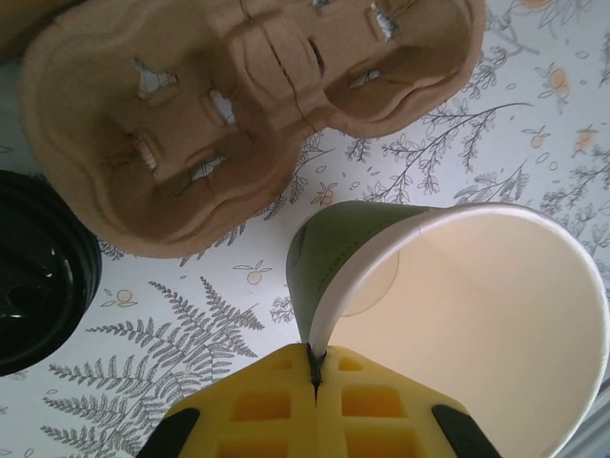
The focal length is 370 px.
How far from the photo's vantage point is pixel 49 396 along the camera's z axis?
20.8 cm

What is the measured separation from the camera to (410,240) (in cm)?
8.4

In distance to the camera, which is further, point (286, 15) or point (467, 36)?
point (467, 36)

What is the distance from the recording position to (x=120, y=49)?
16.0 centimetres

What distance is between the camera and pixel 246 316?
22.6 centimetres

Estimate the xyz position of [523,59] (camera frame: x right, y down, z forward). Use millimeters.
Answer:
(140, -110, 238)

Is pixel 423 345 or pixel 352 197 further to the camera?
pixel 352 197

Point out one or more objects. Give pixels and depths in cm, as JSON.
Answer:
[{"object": "olive-green paper cup", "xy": [362, 257], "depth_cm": 8.8}, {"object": "glossy round black lid", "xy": [37, 276], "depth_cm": 17.1}]

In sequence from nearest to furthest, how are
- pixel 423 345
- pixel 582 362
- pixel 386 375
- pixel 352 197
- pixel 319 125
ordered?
pixel 386 375 → pixel 582 362 → pixel 423 345 → pixel 319 125 → pixel 352 197

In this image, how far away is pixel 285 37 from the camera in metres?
0.16

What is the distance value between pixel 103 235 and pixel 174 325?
0.259ft

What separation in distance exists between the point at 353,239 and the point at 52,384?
207 millimetres

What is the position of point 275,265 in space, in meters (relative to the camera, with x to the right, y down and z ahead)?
(-0.019, 0.022, 0.224)

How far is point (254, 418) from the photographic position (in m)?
0.07

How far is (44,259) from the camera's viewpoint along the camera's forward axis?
16.9cm

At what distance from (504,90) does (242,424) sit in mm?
257

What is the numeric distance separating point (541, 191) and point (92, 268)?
28.1 centimetres

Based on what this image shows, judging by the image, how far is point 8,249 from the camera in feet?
0.54
